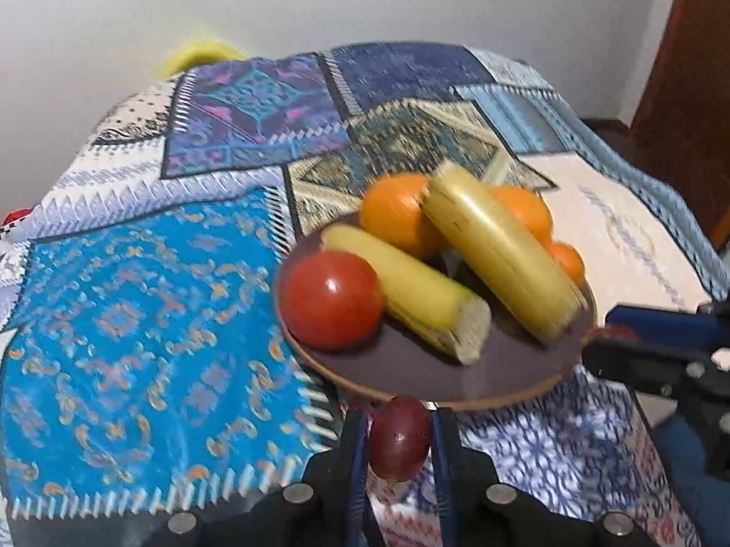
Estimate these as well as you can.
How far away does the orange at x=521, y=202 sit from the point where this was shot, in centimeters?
23.6 cm
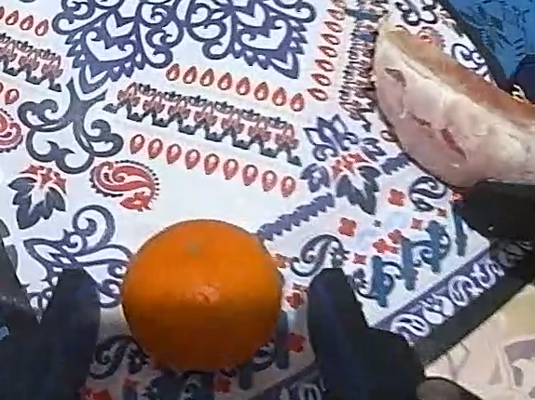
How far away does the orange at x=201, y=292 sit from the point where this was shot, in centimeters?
11.0 cm
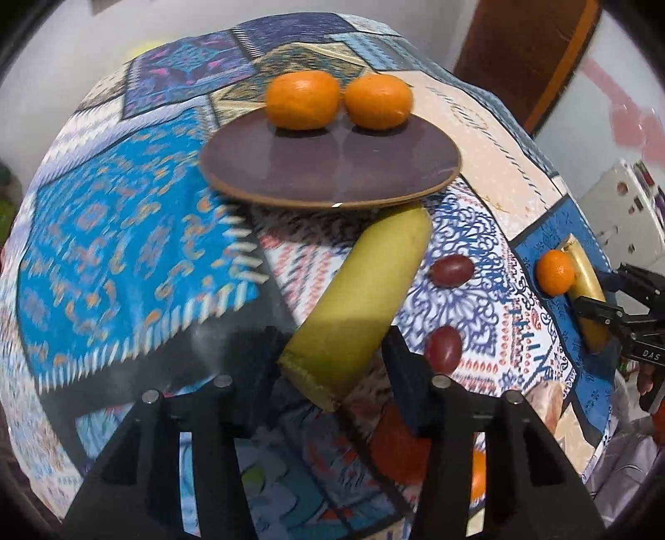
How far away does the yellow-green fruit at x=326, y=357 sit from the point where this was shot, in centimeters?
9.6 cm
